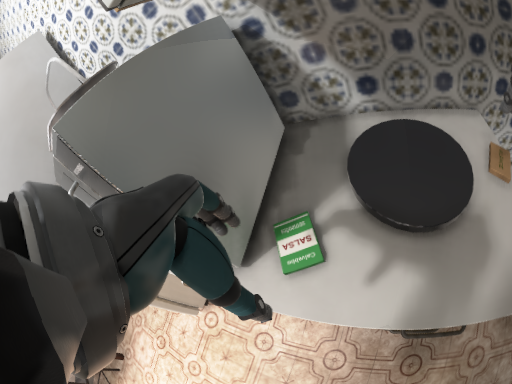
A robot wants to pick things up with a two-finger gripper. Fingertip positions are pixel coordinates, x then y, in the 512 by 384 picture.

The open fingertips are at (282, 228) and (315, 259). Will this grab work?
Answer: No

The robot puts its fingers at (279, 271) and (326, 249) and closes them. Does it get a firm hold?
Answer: Yes

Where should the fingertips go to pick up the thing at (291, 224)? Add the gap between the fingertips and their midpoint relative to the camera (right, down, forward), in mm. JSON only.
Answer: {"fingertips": [[274, 251], [322, 233]], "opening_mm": 90, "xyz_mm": [73, 89, 328]}

